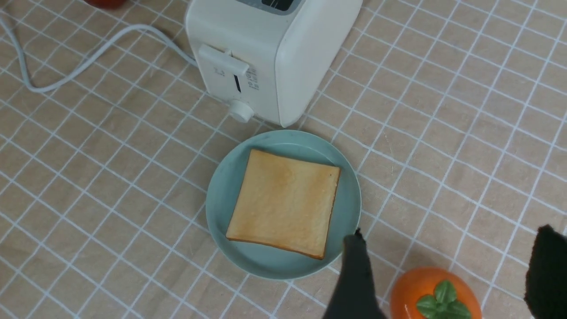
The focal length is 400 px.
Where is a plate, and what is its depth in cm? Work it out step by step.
Pixel: (270, 262)
Edge pixels: (242, 269), (323, 139)
Size in the image = √((323 − 242)² + (269 − 139)²) = 153 px
Real size ≈ 19.0 cm
Depth = focal length × real size ÷ size in the image = 400 × 19.0 ÷ 153 = 49.7 cm
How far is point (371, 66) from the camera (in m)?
0.581
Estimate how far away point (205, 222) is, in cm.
50.7
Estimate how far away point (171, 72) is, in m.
0.602
